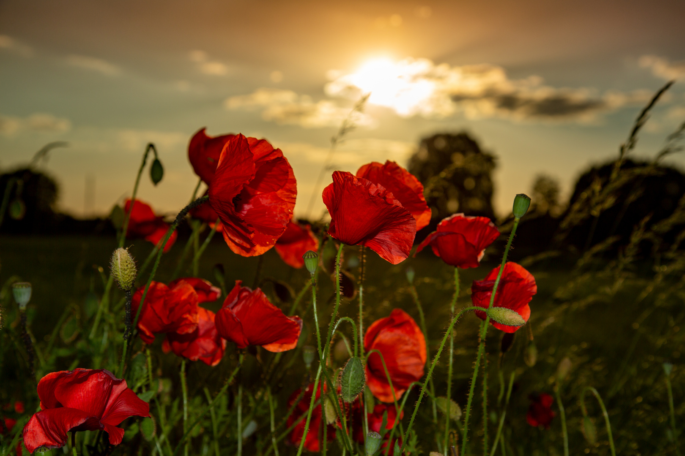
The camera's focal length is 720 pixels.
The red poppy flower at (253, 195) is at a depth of forty centimetres.
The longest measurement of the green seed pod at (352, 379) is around two centimetres.
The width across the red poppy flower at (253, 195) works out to six centimetres.
